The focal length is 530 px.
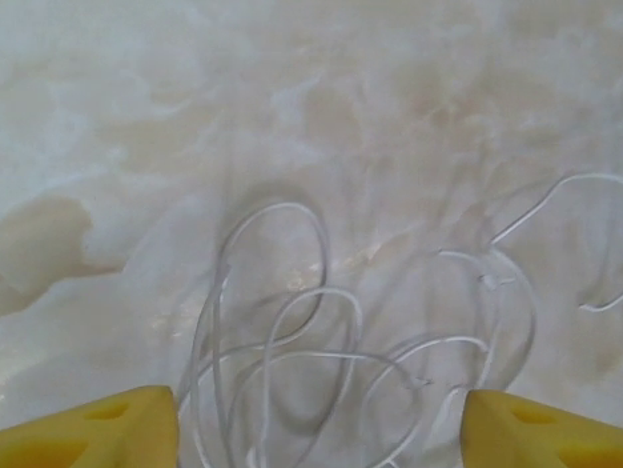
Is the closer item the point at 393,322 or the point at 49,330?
the point at 49,330

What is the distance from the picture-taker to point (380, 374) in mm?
178

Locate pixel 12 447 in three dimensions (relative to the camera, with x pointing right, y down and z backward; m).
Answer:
(-0.040, 0.029, -0.071)

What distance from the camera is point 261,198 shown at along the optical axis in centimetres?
17.3

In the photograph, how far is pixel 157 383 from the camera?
0.15 meters

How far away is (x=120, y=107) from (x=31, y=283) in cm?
5.8

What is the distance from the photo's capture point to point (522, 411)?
3.24 inches

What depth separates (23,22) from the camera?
0.15 meters

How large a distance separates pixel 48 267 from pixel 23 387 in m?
0.03

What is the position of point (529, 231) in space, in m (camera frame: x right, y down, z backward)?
(0.090, -0.001, -0.215)

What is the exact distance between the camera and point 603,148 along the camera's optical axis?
241mm

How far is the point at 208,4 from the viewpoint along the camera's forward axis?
6.99 inches

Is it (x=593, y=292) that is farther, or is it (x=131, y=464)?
(x=593, y=292)

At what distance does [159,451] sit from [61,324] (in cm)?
7.4

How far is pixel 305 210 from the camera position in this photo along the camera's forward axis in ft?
0.58

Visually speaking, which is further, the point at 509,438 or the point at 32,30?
the point at 32,30

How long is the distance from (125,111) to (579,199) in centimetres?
19.0

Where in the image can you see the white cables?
(285, 352)
